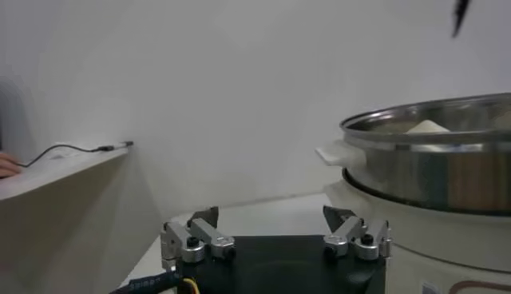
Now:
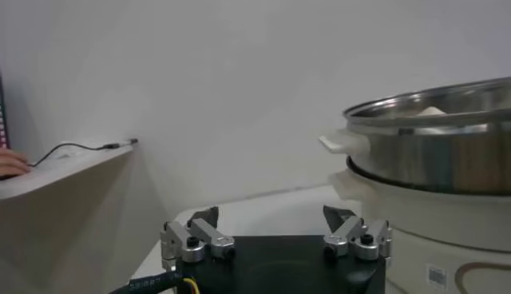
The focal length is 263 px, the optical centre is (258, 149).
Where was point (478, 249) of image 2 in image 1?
[472, 267]
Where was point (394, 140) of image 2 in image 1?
[390, 155]
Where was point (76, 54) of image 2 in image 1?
[73, 55]
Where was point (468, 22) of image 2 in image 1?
[465, 36]
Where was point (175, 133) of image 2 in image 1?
[171, 136]
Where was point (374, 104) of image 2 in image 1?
[371, 115]
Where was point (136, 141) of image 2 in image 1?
[132, 143]
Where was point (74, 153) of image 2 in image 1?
[68, 155]
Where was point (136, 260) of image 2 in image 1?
[128, 263]
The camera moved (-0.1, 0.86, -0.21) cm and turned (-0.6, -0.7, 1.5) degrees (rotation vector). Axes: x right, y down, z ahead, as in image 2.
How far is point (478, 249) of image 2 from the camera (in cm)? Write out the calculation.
Same point in image 1: (472, 267)
Lens distortion: small
Corrected for the turn = (472, 267) rotated by (0.6, 0.7, -1.5) degrees = (479, 259)
Shift in y = 259 − 249 = 10 px
Pixels from centre = 259 − 149 = 110 px
Depth = (focal length × move down − pixels from centre × move ahead) / shift = (263 × 0.86 − 110 × (-0.21)) / 10 = (226.18 − (-23.1)) / 10 = 249.28 / 10 = 24.9 cm
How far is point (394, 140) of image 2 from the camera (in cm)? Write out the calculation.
Same point in image 1: (390, 155)
Lens distortion: small
Corrected for the turn = (390, 155) rotated by (0.6, 0.7, -1.5) degrees = (394, 149)
Shift in y = 149 − 140 = 9 px, too small to triangulate
Depth ≈ 26.7 cm
